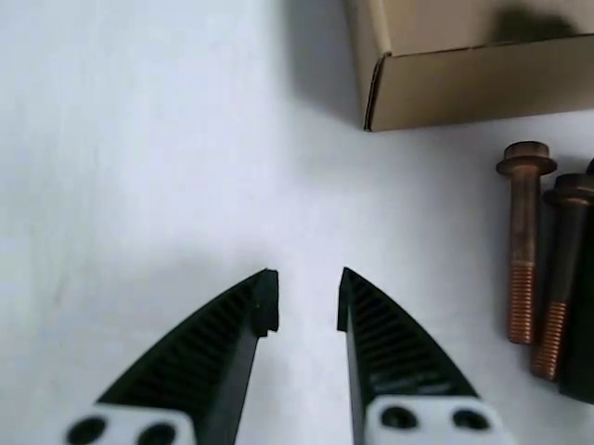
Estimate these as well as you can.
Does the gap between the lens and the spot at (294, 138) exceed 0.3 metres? no
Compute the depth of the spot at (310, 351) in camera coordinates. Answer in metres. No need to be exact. 0.16 metres
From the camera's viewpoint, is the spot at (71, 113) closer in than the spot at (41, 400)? no
